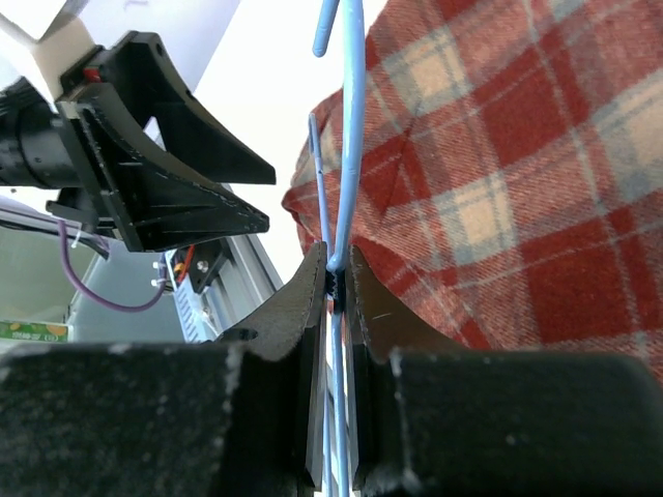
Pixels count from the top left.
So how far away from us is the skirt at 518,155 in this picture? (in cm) Roughly 22 centimeters.
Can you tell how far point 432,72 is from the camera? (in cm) Roughly 26 centimeters.
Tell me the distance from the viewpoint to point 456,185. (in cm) Roughly 25 centimeters.
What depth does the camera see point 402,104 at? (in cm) Roughly 26 centimeters.
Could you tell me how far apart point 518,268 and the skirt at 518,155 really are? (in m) Roughly 0.06 meters.
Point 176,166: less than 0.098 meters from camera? No.
